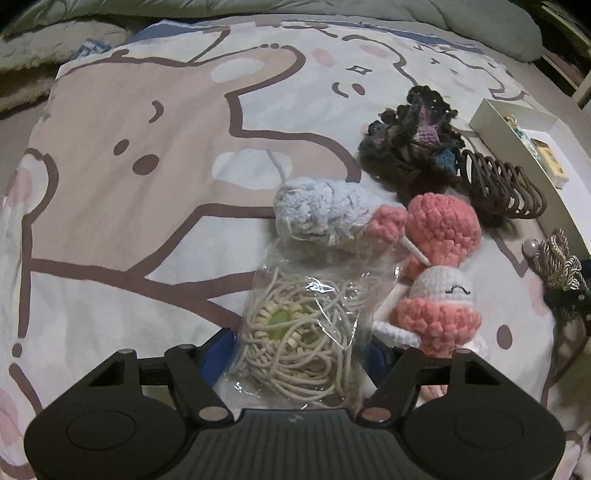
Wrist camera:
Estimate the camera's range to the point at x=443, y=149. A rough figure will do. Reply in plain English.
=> 177 millimetres or so.
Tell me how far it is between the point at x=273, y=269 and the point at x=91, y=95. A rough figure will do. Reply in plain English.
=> I get 327 millimetres.
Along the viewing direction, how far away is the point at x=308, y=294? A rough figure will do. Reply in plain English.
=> Approximately 135 millimetres.
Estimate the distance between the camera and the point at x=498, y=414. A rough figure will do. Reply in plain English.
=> 49 millimetres from the camera.
